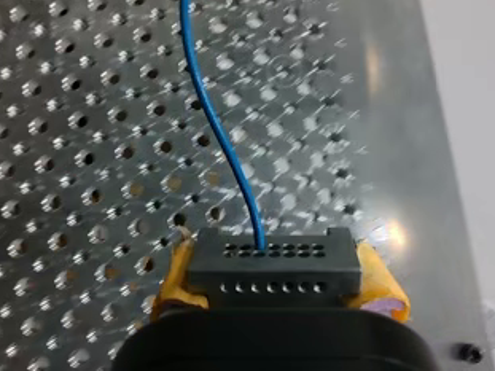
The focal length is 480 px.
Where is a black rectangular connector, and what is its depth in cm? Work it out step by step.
Pixel: (300, 274)
Opposite edges: (190, 267), (358, 267)
Span in pixels = 358 − 190 = 168 px
Physical span ≈ 3.9 cm
Depth = focal length × physical span ÷ span in pixels = 480 × 3.9 ÷ 168 = 11.1 cm
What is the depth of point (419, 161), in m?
0.261
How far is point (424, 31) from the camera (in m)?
0.266
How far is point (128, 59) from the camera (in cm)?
25.4
